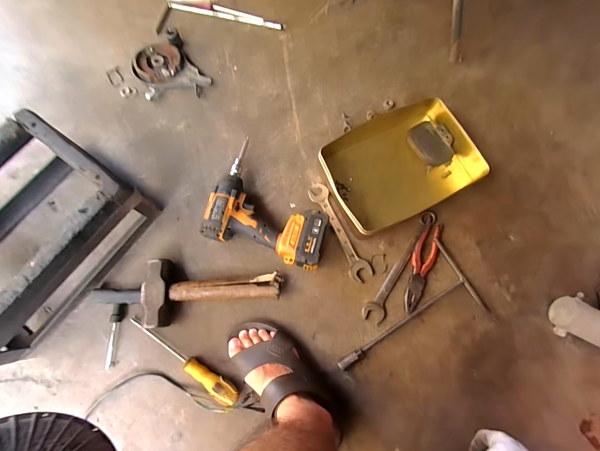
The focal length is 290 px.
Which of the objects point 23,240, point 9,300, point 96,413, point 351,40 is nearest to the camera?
point 9,300

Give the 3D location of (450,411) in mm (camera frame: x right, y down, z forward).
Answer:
(277, 343, 541)

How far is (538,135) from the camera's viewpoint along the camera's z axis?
27.57 inches

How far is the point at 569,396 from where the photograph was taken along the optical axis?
1.832 feet

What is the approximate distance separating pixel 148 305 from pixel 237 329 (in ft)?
0.55

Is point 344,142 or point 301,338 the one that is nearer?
point 301,338

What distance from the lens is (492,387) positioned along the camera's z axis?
0.56m

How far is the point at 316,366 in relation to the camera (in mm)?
553

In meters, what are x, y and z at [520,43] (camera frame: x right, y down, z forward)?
(0.570, -0.469, 0.758)

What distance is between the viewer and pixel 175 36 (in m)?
0.72

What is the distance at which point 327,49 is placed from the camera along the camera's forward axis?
75.3cm

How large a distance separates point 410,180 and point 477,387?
422 mm

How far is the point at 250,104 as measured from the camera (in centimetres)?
70.3

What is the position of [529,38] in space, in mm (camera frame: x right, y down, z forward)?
(600, -488, 767)

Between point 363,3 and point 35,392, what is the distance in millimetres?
1144

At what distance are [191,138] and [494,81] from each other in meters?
0.74

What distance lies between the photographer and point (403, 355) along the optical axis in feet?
1.82

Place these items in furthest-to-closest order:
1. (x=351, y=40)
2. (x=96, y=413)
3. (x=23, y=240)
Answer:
(x=351, y=40) → (x=23, y=240) → (x=96, y=413)

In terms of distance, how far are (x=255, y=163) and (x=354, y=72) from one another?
348 millimetres

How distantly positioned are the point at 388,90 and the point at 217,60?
0.43 meters

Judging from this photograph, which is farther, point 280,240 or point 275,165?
point 275,165

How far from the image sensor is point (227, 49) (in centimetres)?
75.1

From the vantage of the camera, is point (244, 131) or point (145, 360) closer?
point (145, 360)
